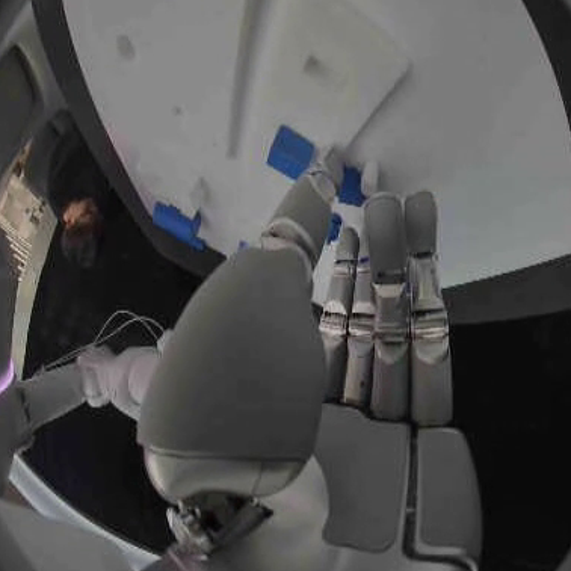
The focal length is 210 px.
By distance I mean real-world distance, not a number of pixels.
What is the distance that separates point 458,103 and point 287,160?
0.084m

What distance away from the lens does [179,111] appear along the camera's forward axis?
0.110 metres

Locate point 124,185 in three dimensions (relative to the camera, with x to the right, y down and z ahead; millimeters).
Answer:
(-287, -140, 287)

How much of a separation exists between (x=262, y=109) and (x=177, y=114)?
0.214 feet

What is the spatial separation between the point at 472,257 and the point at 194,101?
8.38 inches

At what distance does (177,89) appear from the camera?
0.095 metres

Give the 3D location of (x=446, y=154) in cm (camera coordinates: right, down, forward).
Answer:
(8.1, -5.4, 7.6)

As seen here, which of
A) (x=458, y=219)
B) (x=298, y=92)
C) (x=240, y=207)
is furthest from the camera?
(x=240, y=207)

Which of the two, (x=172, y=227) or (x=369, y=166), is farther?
(x=172, y=227)

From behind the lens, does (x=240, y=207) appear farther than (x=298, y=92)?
Yes

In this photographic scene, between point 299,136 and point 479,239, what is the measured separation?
13.1 centimetres

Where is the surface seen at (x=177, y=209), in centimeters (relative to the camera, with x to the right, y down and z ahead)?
(-13.8, -7.7, 23.7)

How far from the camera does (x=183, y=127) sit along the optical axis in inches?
4.81

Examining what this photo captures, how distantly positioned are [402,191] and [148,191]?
0.294m

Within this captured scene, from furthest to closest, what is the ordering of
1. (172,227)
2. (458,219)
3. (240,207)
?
(172,227) → (240,207) → (458,219)

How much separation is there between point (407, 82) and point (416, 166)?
0.041 metres

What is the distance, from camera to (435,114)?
0.064 m

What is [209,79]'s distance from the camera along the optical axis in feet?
0.278

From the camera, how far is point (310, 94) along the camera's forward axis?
7.8 cm

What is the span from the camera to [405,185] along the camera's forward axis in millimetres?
105

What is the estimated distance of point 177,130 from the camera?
0.415 ft

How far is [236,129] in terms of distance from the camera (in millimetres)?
116

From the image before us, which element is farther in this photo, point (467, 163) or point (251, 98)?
point (251, 98)
